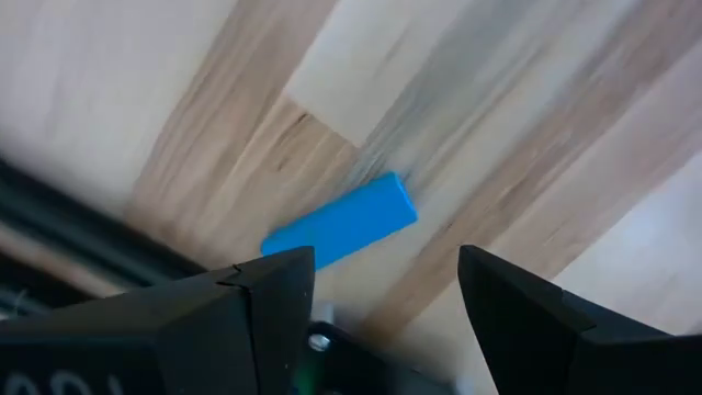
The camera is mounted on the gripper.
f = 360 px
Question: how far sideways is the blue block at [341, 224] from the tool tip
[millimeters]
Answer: Left by 17 millimeters

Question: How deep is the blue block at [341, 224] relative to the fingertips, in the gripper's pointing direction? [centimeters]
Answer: About 6 centimeters

